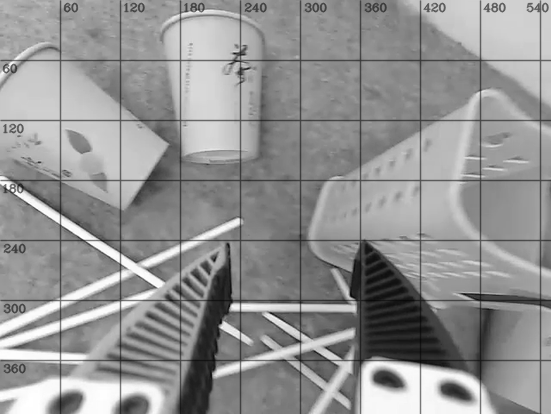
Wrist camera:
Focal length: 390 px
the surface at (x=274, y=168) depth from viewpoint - 12.2 inches
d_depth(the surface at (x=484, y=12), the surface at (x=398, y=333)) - 11.5 inches
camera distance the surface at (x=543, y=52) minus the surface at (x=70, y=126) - 7.1 inches
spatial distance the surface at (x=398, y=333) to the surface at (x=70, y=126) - 8.0 inches
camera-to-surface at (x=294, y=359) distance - 11.4 inches
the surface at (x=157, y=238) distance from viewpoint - 10.8 inches
